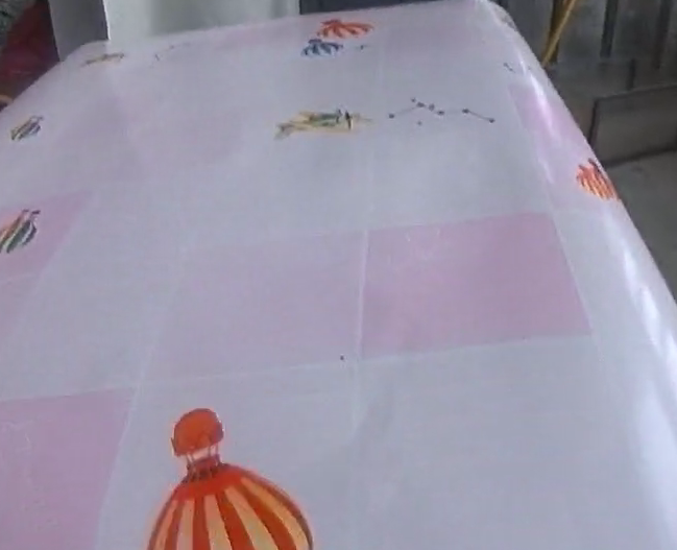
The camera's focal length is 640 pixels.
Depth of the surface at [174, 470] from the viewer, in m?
It's roughly 0.239 metres from the lens.
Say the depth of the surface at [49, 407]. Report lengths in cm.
Somewhere near 27.9 centimetres.
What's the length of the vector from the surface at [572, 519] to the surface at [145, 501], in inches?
Best guess: 6.2 inches.
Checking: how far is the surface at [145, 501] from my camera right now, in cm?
Close to 22.9 centimetres.
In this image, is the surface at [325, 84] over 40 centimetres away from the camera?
yes
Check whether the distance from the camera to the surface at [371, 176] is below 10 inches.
no
